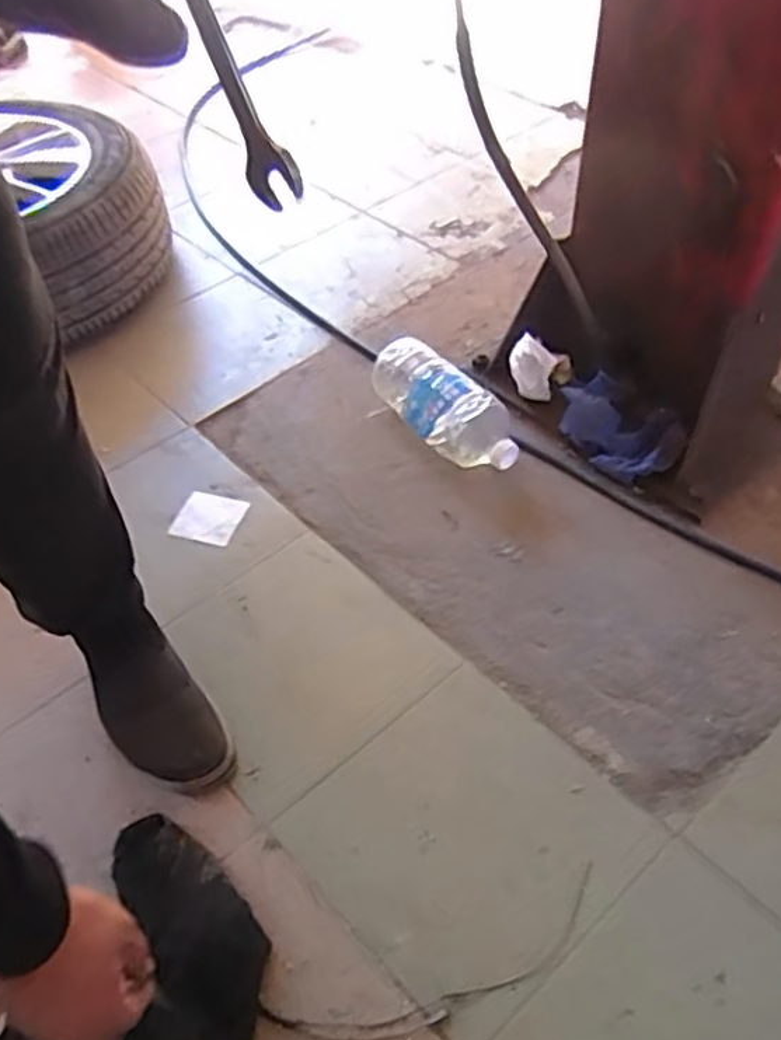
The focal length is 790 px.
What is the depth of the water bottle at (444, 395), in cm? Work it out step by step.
Opposite edges: (376, 355), (516, 461)
Real size ~ 25.3 cm
Apparent size = sqrt((516 - 376)**2 + (461 - 355)**2) = 176 px
Depth = focal length * real size / apparent size = 790 * 25.3 / 176 = 113.6 cm
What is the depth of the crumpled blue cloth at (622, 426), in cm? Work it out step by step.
Opposite edges: (561, 387), (675, 463)
Real size ~ 19.1 cm
Apparent size = sqrt((675 - 561)**2 + (463 - 387)**2) = 137 px
Depth = focal length * real size / apparent size = 790 * 19.1 / 137 = 110.1 cm
